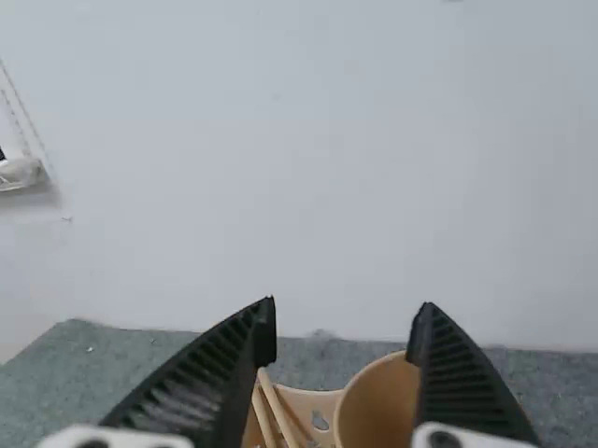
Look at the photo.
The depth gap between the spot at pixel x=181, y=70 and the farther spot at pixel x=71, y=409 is 85 millimeters.
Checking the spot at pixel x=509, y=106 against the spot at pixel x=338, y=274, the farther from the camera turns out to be the spot at pixel x=338, y=274.
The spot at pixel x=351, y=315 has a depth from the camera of 508 millimeters.
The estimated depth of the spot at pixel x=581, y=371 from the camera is 408 millimeters.
